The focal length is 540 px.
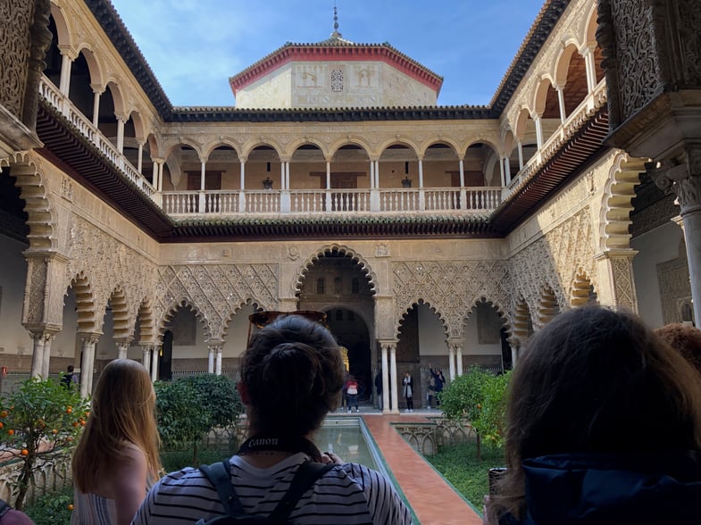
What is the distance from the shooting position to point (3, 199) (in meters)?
10.9

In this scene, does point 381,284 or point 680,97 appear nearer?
point 680,97

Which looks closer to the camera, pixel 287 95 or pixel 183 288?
pixel 183 288

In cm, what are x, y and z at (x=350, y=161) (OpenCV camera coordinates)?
(0, -300, 1588)

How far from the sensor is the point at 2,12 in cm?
299

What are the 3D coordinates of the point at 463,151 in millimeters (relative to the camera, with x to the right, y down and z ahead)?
(2933, -2875, 13859)

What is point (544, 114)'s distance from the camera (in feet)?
43.8

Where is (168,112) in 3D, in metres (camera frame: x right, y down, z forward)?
(-4.59, -3.79, 13.52)

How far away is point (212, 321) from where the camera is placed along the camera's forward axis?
43.6 feet

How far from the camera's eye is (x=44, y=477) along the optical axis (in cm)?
614

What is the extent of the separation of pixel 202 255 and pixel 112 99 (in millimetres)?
4215

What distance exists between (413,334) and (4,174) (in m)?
10.9

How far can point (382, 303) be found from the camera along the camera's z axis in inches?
526

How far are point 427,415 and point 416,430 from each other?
1.55m

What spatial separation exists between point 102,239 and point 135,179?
2.00 m

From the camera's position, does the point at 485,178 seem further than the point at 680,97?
Yes

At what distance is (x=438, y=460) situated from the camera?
30.6 ft

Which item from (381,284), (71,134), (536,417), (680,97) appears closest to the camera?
(536,417)

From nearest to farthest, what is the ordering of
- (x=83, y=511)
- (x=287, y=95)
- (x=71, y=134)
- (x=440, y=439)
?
(x=83, y=511), (x=71, y=134), (x=440, y=439), (x=287, y=95)

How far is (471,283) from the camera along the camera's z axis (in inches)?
528

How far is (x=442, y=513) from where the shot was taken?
425cm

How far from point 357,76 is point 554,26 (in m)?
7.84

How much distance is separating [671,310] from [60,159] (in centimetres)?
1146
